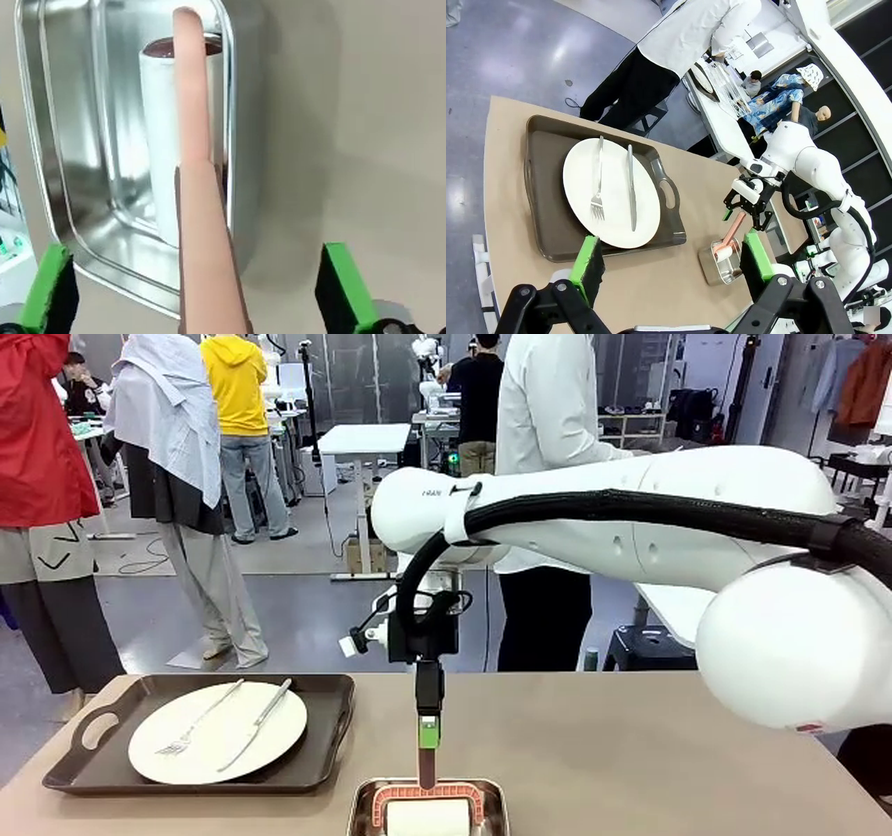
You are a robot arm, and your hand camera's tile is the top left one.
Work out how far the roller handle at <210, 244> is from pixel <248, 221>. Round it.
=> That's roughly 10 centimeters.
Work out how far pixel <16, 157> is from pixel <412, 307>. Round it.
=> That's roughly 32 centimeters.
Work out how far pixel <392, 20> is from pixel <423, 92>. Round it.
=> That's roughly 3 centimeters.
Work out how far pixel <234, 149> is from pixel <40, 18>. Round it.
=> That's roughly 13 centimeters.
